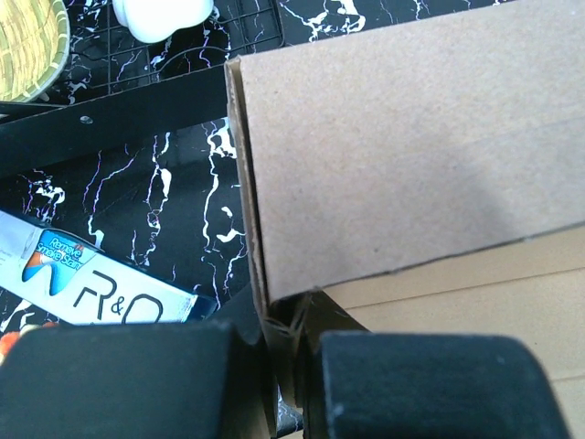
depth of point (374, 108) (centimetres) = 9.2
nearer the camera, point (186, 47) or point (79, 311) = point (79, 311)
point (334, 161) depth (from camera) (centimetres) = 8.6
point (182, 18)/point (155, 124) closer to camera = point (155, 124)
point (82, 24) camera range (centimetres) = 38.7
point (374, 108) ↔ point (334, 161) distance (centimetres) = 1.9
